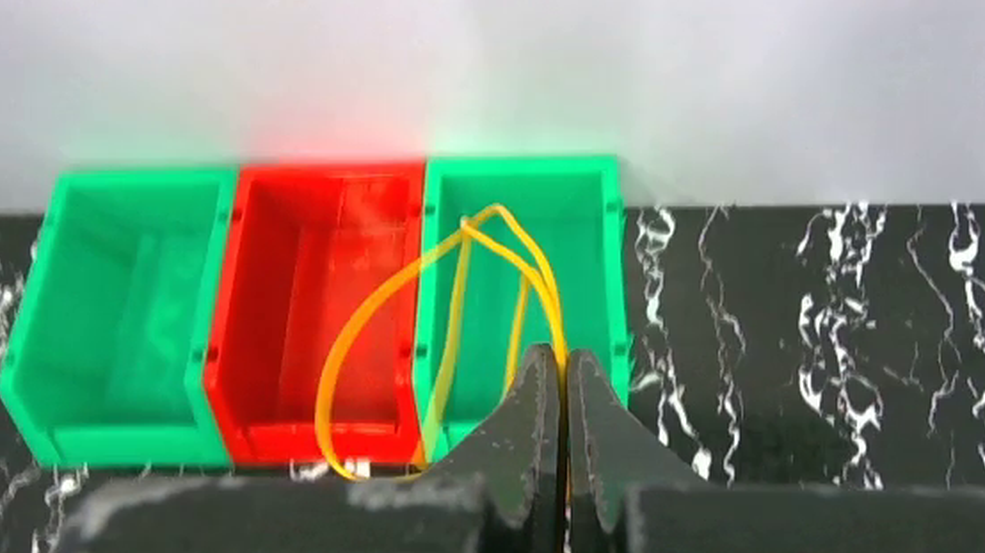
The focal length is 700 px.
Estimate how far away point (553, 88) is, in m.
0.377
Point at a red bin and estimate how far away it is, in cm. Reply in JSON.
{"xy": [320, 232], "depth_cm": 50.3}
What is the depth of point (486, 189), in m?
0.451
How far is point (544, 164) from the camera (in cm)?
43.7
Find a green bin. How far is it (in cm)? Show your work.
Location: (107, 351)
Edges: (111, 464), (119, 171)
Span in pixels = sqrt((119 - 111)**2 + (464 - 171)**2) = 293 px
Actual span ~ 18.4 cm
Distance = focal length * actual span / span in pixels = 700 * 18.4 / 293 = 44.0 cm
